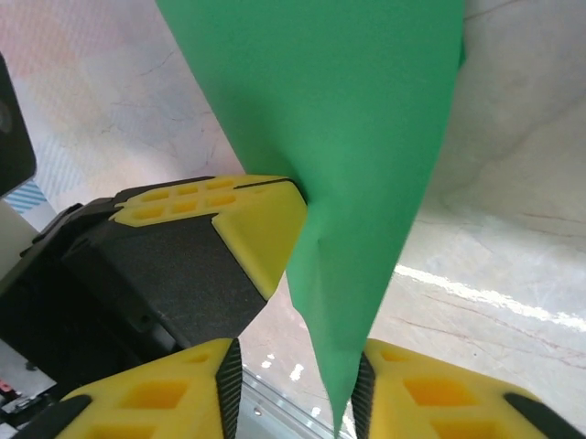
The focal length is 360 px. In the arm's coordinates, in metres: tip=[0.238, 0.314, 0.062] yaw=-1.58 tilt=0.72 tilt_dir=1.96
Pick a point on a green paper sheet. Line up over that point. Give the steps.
Green paper sheet: at (328, 91)
Where the gripper would land: (380, 253)
Gap right in the image: about -0.026 m
Gap up in the image: about 0.048 m
Image right, in the arm's axes = (cos(yaw), sin(yaw)) = (cos(-1.58), sin(-1.58)) = (-0.009, -1.000)
Image up, in the arm's axes = (-sin(yaw), cos(yaw)) = (1.000, -0.009)
Move = gap right * image right + gap up * image up = -0.026 * (-0.009, -1.000) + 0.048 * (1.000, -0.009) = (0.048, 0.026) m
Goal = tip + move = (0.238, 0.314) + (0.048, 0.026) = (0.286, 0.340) m
Distance to move = sqrt(0.048^2 + 0.026^2) = 0.055 m
Already lined up (within 0.02 m)? 0.055 >= 0.02, so no
